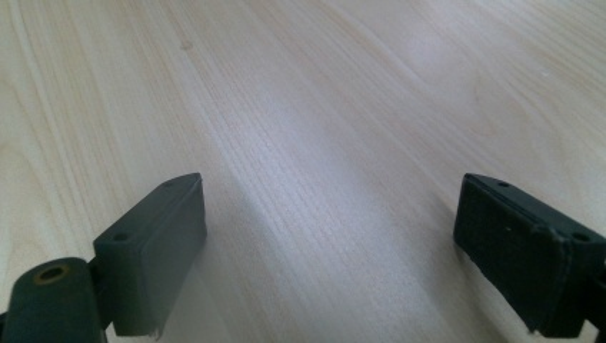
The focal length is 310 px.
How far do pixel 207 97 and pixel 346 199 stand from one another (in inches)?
2.85

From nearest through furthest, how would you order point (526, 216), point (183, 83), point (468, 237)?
point (526, 216)
point (468, 237)
point (183, 83)

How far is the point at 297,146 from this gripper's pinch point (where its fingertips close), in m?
0.020

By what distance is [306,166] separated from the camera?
0.115 metres

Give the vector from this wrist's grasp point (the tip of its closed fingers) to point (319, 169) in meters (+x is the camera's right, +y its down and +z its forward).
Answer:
(-0.003, -0.007, 0.002)

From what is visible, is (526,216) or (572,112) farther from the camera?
(572,112)

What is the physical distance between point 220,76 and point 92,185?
67mm

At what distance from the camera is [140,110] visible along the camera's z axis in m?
0.128

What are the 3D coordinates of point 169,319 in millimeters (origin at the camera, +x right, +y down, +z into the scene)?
(-39, 43, 90)

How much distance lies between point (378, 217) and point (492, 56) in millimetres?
99

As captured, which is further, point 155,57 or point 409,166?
point 155,57

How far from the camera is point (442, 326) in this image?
3.51 inches

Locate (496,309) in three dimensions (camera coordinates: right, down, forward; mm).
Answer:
(57, 41, 91)

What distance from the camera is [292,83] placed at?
0.135 metres

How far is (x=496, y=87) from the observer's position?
0.133m

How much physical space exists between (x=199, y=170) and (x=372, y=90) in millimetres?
78

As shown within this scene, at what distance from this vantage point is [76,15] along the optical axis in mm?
159

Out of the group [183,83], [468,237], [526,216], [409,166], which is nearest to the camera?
[526,216]

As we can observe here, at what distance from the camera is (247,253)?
10.0 centimetres

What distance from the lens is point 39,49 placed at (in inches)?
5.75

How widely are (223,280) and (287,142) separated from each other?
0.055 m

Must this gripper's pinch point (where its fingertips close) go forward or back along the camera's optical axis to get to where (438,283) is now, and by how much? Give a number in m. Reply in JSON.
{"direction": "back", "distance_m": 0.018}

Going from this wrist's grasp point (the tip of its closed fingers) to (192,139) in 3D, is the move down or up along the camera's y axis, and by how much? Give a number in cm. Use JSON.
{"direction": "up", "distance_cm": 1.9}

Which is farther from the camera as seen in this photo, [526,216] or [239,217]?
[239,217]

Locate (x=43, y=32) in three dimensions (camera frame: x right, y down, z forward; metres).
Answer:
(-0.128, -0.069, 0.152)

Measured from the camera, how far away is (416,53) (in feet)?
0.469

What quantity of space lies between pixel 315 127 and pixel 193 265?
66mm
